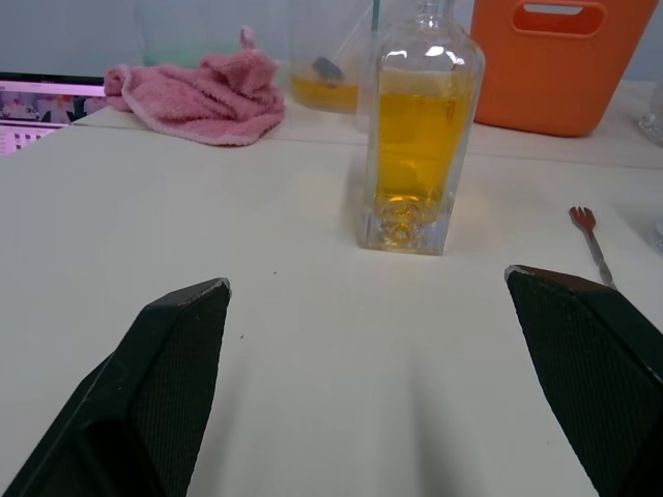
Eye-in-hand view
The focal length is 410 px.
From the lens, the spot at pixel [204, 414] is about 8.3 cm away.
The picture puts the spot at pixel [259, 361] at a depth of 17.3 cm.
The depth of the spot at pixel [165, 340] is 6.7 cm.
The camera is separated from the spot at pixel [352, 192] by 31.4 cm.
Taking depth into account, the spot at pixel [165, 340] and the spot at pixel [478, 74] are 19.4 cm apart.
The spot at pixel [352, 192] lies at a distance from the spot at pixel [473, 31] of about 25.2 cm.
